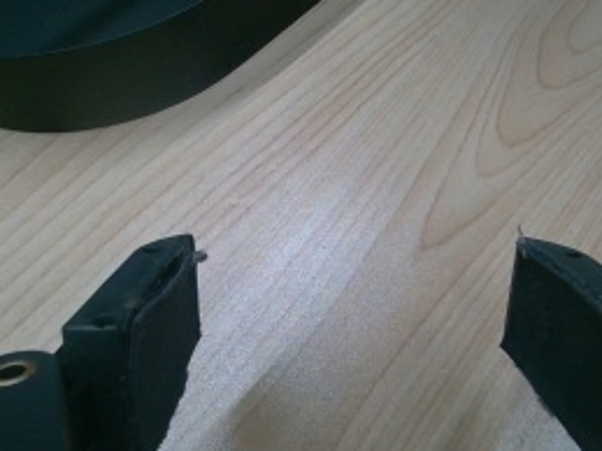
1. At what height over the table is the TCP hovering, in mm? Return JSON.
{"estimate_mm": 18}
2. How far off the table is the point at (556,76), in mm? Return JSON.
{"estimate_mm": 0}
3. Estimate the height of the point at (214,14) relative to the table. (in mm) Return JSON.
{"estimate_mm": 23}
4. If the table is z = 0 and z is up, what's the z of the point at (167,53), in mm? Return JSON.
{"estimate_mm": 19}
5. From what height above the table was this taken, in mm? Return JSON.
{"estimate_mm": 119}
